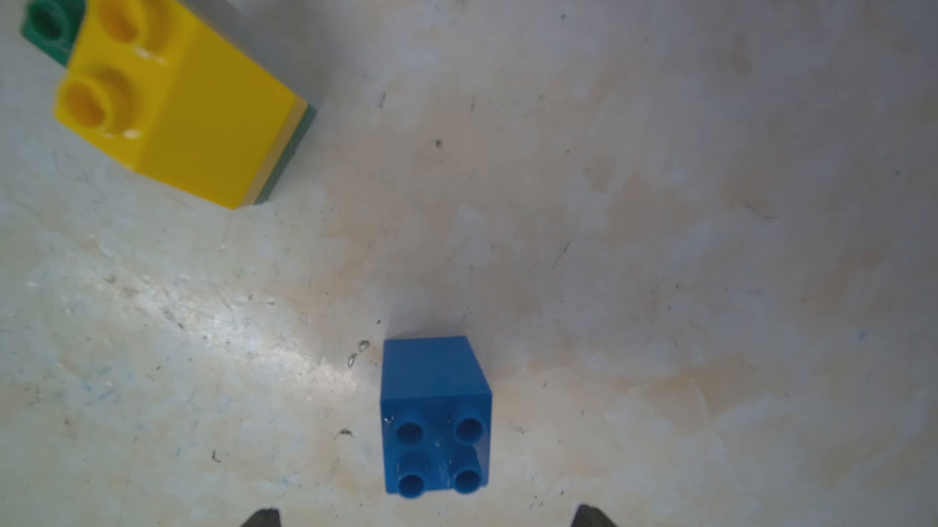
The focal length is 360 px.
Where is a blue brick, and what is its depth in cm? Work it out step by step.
Position in the image: (435, 392)
Endpoints: (381, 420), (490, 414)
Size in the image = sqrt((490 - 381)^2 + (420 - 414)^2) = 109 px
Real size: about 3.0 cm
Distance from the camera = focal length * real size / size in the image = 360 * 3.0 / 109 = 9.9 cm
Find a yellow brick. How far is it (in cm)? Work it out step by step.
Position in the image: (165, 95)
Endpoints: (124, 164), (214, 31)
Size in the image = sqrt((214 - 124)^2 + (164 - 31)^2) = 161 px
Real size: about 3.3 cm
Distance from the camera = focal length * real size / size in the image = 360 * 3.3 / 161 = 7.4 cm
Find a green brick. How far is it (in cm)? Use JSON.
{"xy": [54, 14], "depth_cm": 8.8}
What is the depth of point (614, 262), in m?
0.131
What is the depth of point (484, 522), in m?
0.168
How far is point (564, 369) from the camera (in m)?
0.144
